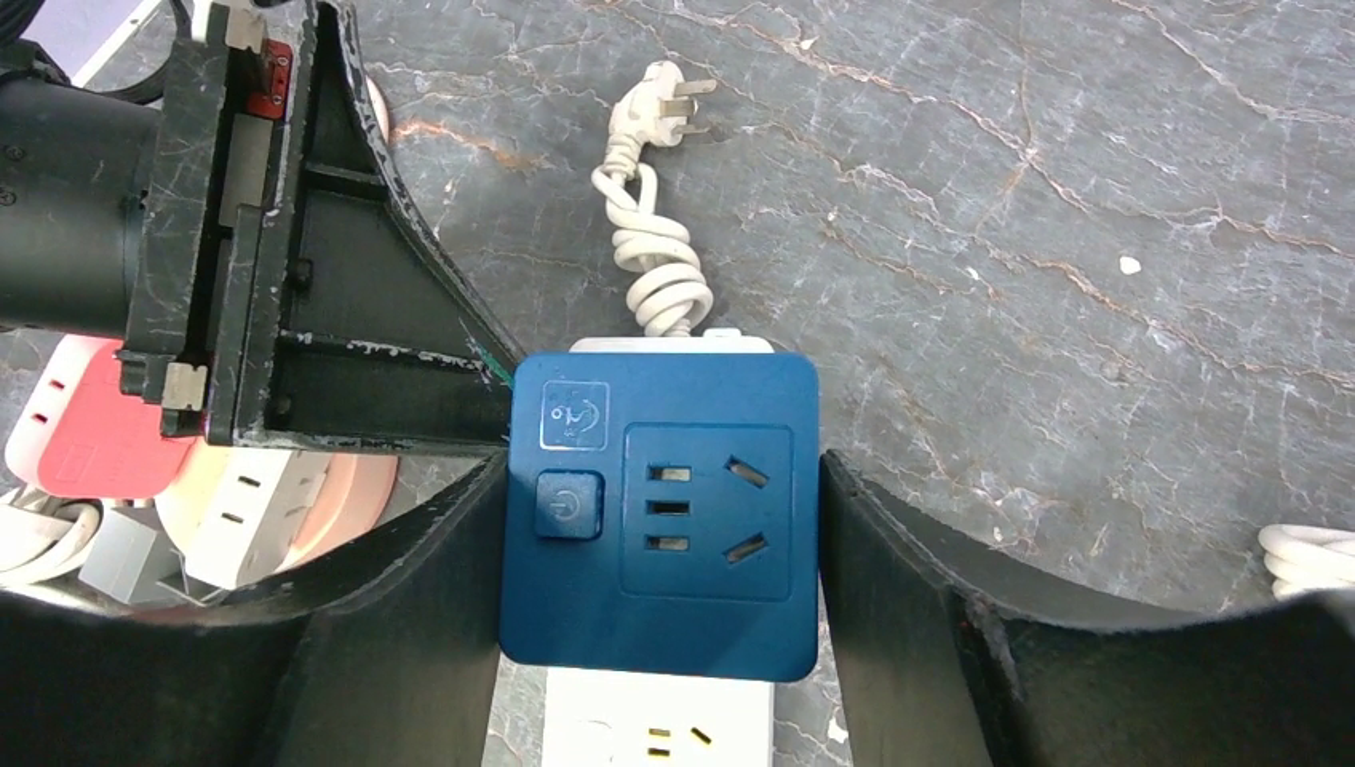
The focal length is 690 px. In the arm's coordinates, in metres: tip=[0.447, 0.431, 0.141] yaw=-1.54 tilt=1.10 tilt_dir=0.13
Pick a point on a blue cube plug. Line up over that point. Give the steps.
Blue cube plug: at (660, 534)
Spot straight below the gripper: (666, 463)
Offset right in the image ≈ 0.003 m
Offset up in the image ≈ -0.015 m
Image right, in the arm's axes = (cos(yaw), sin(yaw)) = (cos(-1.54), sin(-1.54)) = (0.031, -1.000)
Image up, in the arm's axes = (-sin(yaw), cos(yaw)) = (1.000, 0.031)
Move = offset right * image right + offset up * image up = 0.003 * (0.031, -1.000) + (-0.015) * (1.000, 0.031) = (-0.015, -0.003) m
New position = tip + move = (0.447, 0.431) + (-0.015, -0.003) = (0.432, 0.428) m
Distance to move = sqrt((-0.015)^2 + (-0.003)^2) = 0.015 m
Lined up to begin with (within 0.02 m)? 0.015 < 0.02, so yes
